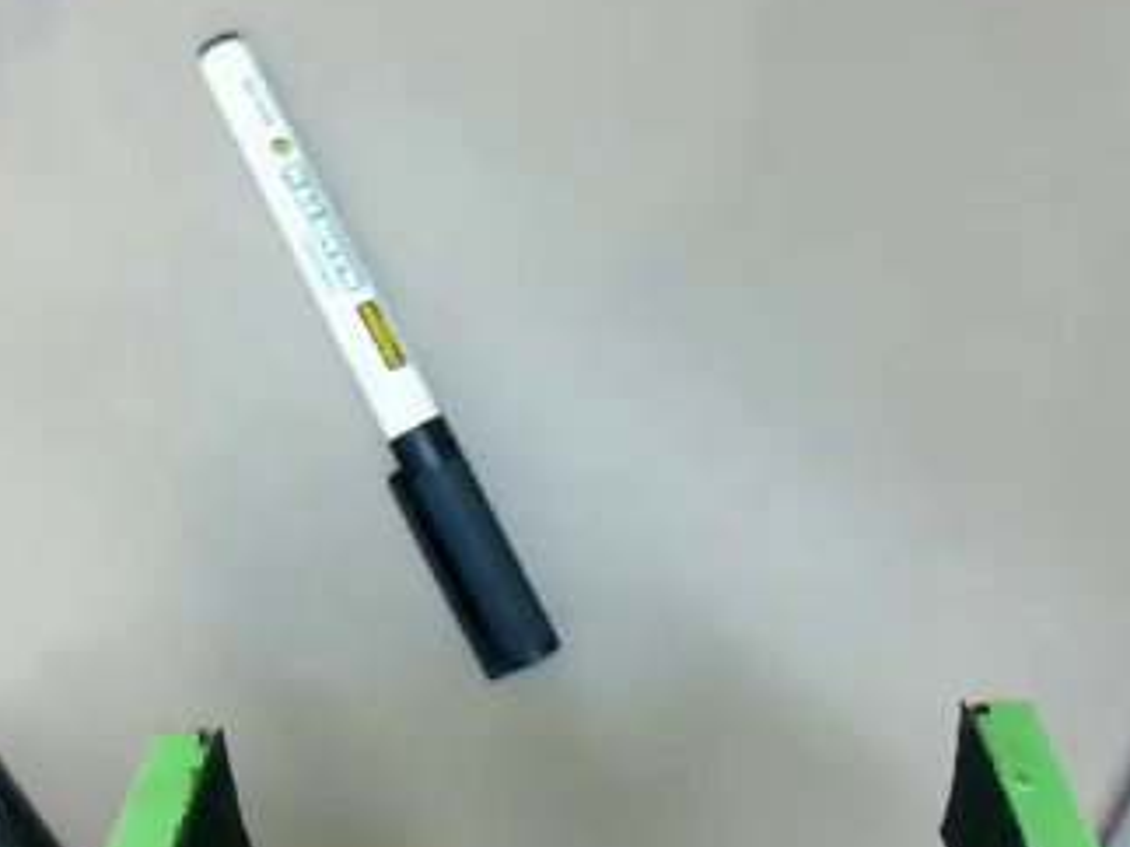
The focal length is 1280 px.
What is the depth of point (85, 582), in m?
0.237
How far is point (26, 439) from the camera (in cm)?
23.8
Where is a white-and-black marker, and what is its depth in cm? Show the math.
Pixel: (435, 488)
Edge pixels: (207, 44), (525, 663)
Size in pixels = √((525 − 207)² + (663 − 44)²) = 696 px
Physical size ≈ 13.8 cm
Distance from the camera = focal length × physical size / size in pixels = 1280 × 13.8 / 696 = 25.4 cm
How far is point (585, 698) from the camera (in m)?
0.246
